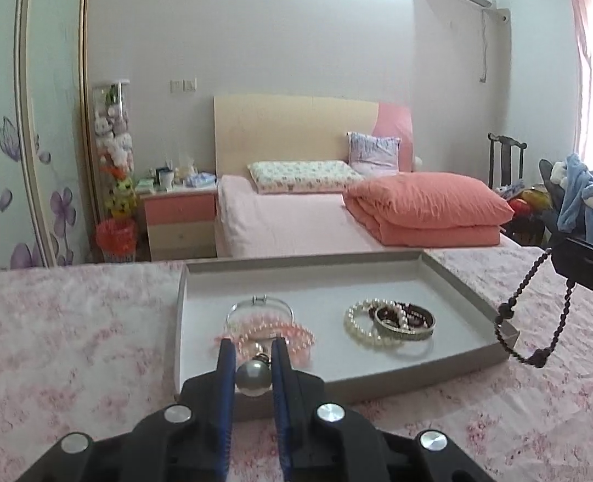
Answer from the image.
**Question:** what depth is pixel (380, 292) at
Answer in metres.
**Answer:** 0.408

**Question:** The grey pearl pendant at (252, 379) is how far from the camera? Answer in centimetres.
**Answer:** 11.1

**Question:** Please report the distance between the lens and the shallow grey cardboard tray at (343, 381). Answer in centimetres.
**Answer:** 22.5

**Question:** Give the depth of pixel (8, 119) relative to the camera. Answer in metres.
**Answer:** 0.947

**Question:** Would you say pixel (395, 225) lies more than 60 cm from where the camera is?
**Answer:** yes

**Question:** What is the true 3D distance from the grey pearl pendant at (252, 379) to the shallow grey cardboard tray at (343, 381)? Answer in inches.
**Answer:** 5.3

